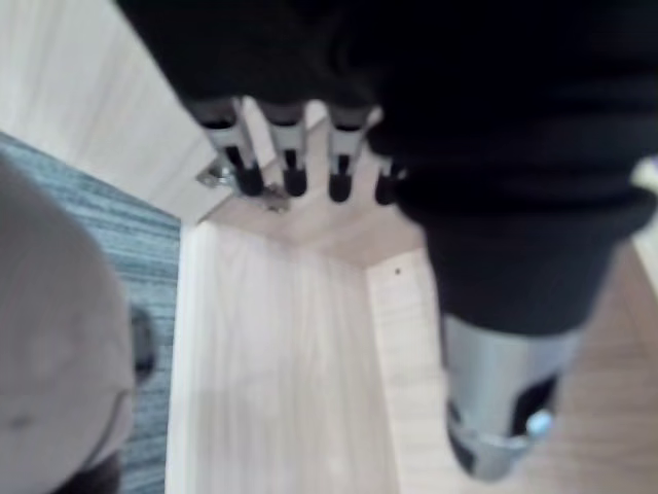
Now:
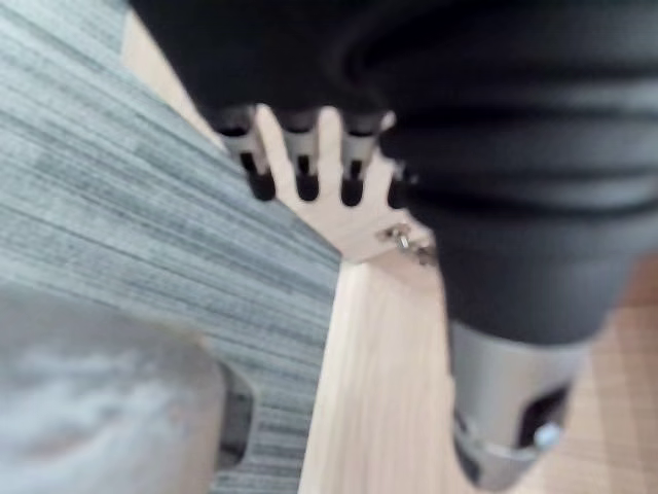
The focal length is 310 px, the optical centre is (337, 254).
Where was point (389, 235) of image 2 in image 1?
[215, 176]
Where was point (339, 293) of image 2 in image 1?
[183, 268]
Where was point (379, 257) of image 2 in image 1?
[220, 210]
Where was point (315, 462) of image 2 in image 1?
[177, 492]
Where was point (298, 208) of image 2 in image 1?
[66, 154]
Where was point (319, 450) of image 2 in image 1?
[179, 475]
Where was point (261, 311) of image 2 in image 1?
hidden
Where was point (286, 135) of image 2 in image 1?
moved
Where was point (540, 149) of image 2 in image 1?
on the gripper
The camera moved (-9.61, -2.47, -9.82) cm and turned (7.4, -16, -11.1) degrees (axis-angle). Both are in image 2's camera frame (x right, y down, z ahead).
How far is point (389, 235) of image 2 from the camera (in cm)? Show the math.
Match in image 1: (215, 176)
Lens distortion: small
Corrected for the turn = (215, 176) rotated by (-7.4, 16, 11.1) degrees = (320, 209)
Disparity in x = 320 - 389 = -69 px
Pixels from centre = 320 - 337 = -17 px
Depth = (focal length * move right - pixels from centre * move ahead) / disparity = (310 * (-9.61) - (-17) * (-9.82)) / (-69) = (-2979.1 - 166.94) / (-69) = -3146.04 / (-69) = 45.6 cm
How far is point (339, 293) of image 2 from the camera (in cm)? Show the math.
Match in image 1: (183, 268)
Lens distortion: small
Corrected for the turn = (183, 268) rotated by (-7.4, 16, 11.1) degrees = (275, 286)
Disparity in x = 275 - 339 = -64 px
Pixels from centre = 275 - 337 = -62 px
Depth = (focal length * move right - pixels from centre * move ahead) / disparity = (310 * (-9.61) - (-62) * (-9.82)) / (-64) = (-2979.1 - 608.84) / (-64) = -3587.94 / (-64) = 56.1 cm
